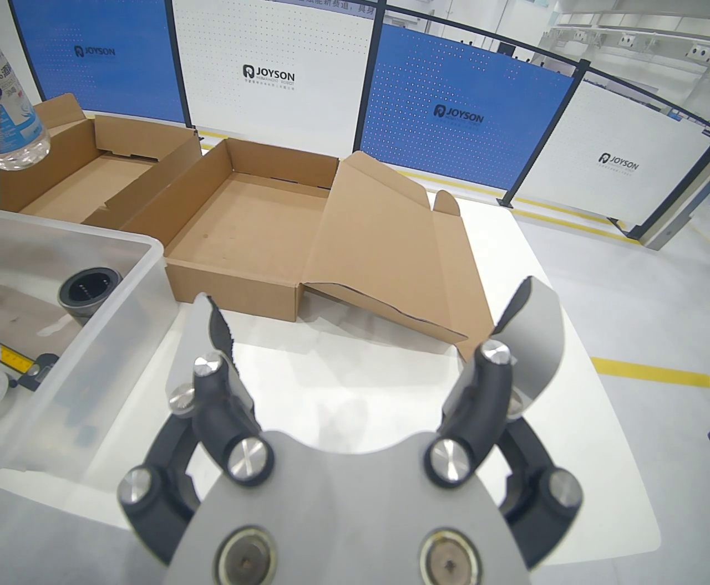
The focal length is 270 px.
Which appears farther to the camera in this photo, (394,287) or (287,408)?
(394,287)

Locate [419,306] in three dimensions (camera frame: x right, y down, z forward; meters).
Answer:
(0.083, 0.032, 0.337)

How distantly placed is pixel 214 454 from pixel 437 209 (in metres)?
0.546

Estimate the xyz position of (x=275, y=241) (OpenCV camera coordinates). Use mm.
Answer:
(-119, -61, 402)

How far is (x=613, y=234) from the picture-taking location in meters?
2.391

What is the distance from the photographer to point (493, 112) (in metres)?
1.972

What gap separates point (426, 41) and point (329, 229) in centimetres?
216.2

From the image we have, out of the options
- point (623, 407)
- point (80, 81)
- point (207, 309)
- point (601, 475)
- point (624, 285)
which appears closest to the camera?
point (207, 309)

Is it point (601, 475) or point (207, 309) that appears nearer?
point (207, 309)

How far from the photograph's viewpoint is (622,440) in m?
0.279

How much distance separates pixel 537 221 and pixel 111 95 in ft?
12.861

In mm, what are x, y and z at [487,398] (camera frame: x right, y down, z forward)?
(36, 32, 71)

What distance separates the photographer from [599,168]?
83.51 inches

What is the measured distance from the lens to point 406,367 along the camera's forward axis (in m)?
0.301

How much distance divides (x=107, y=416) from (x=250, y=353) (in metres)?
0.128

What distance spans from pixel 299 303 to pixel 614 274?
2.614m

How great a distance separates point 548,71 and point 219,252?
250.6cm

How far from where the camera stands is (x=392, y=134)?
2194 mm

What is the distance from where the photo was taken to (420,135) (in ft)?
7.121

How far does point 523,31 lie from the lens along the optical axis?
6.533 ft

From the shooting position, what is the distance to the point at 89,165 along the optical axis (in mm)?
457

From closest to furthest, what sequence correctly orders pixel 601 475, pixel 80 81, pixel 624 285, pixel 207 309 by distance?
pixel 207 309, pixel 601 475, pixel 624 285, pixel 80 81

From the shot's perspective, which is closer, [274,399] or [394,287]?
[274,399]
